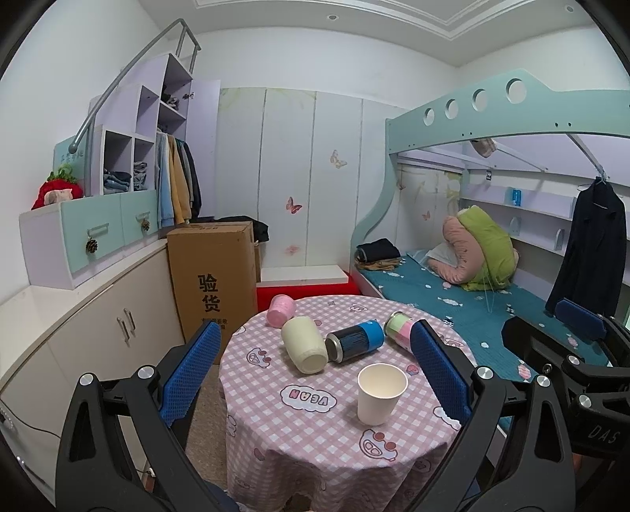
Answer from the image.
If I'm looking through this camera, how far away is the spot at pixel [295, 251]? -> 1.96 meters
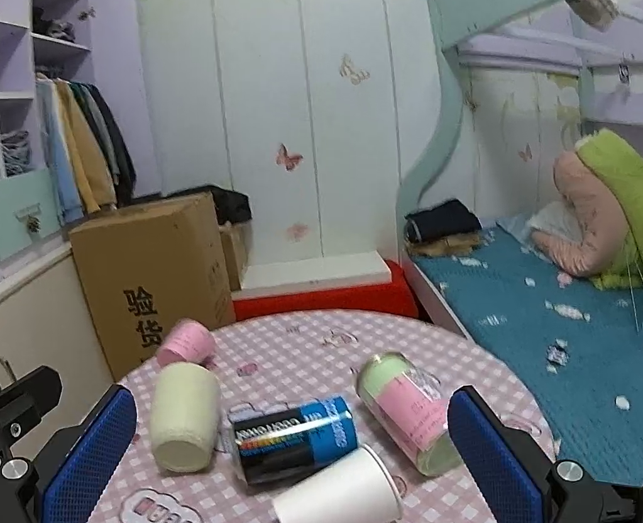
If I'm looking through this camera, how far away is the spot at pixel [491, 178]? -> 1.81 meters
